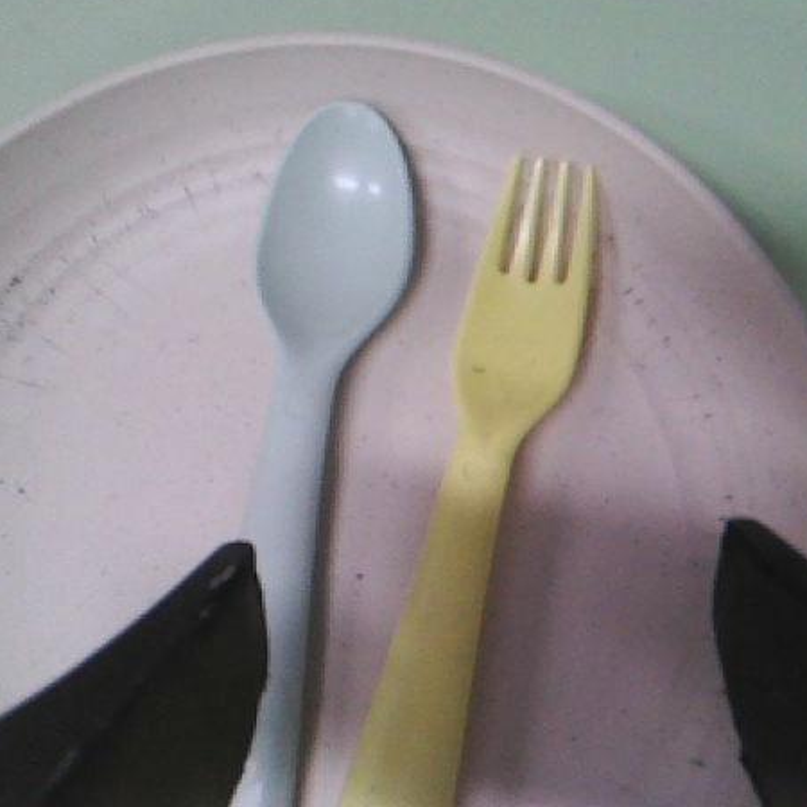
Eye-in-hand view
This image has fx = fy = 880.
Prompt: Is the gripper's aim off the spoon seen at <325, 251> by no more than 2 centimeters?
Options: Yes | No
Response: No

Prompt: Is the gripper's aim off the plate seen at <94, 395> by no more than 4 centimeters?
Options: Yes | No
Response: No

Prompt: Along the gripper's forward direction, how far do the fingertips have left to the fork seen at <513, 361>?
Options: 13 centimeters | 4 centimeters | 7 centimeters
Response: 7 centimeters

